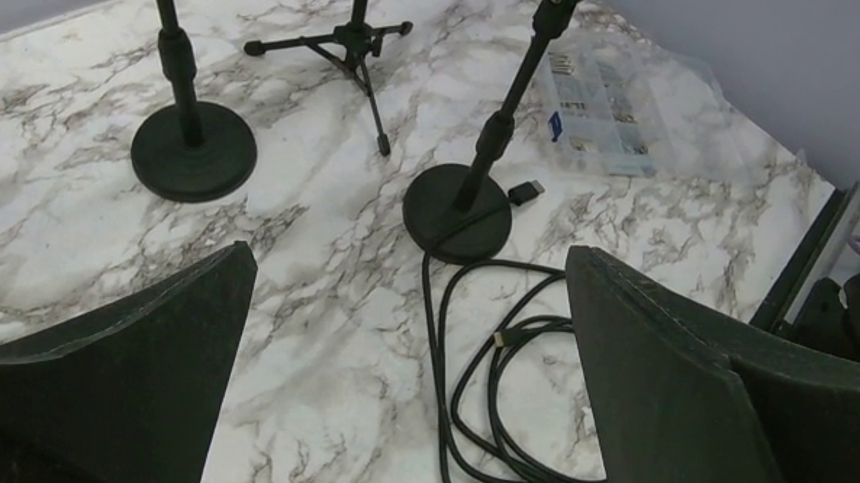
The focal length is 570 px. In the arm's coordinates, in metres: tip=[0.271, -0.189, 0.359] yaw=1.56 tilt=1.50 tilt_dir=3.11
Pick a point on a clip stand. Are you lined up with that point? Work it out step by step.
Clip stand: pixel (444, 202)
Going straight down, the gripper lands at: (328, 478)
Error right in the picture ~ 0.083 m
Error up in the picture ~ 0.243 m
Picture right, in the arm's axes = (cos(yaw), sin(yaw)) = (cos(1.56), sin(1.56)) = (0.011, 1.000)
Picture up, in the arm's axes = (-sin(yaw), cos(yaw)) = (-1.000, 0.011)
Move = error right * picture right + error up * picture up = 0.083 * (0.011, 1.000) + 0.243 * (-1.000, 0.011) = (-0.242, 0.086) m
Goal = tip + move = (0.271, -0.189) + (-0.242, 0.086) = (0.029, -0.103) m
Length of the move = sqrt((-0.242)**2 + 0.086**2) = 0.257 m
Lined up (within 0.02 m)? 0.257 >= 0.02, so no
